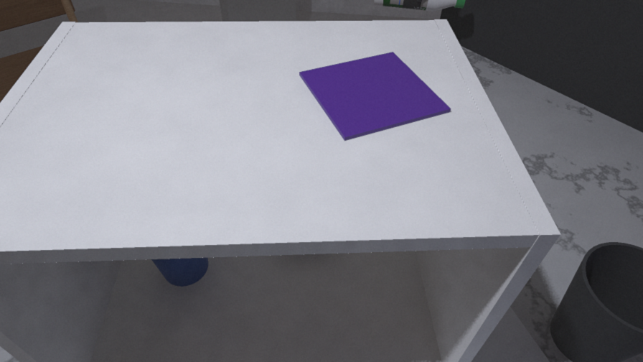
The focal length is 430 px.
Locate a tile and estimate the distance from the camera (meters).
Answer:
(372, 95), 0.312 meters

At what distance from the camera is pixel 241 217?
236 mm

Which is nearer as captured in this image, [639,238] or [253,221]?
[253,221]

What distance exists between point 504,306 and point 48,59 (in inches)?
15.30

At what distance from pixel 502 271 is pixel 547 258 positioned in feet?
0.879

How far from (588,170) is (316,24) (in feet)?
1.471

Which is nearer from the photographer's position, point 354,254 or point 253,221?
point 253,221

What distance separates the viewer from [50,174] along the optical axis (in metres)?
0.257

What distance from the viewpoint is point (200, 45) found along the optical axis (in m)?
0.362

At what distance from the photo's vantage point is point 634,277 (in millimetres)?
400

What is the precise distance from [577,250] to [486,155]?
0.319m

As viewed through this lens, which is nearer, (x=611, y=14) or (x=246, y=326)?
(x=246, y=326)

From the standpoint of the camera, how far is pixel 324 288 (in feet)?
1.488

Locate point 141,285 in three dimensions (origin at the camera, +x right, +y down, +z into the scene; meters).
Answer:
(-0.189, 0.110, 0.452)

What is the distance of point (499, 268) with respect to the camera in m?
0.281

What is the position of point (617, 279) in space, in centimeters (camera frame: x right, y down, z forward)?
(28.3, 9.4, 41.1)

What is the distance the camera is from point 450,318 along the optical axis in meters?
0.377

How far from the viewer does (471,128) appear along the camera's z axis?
293 millimetres
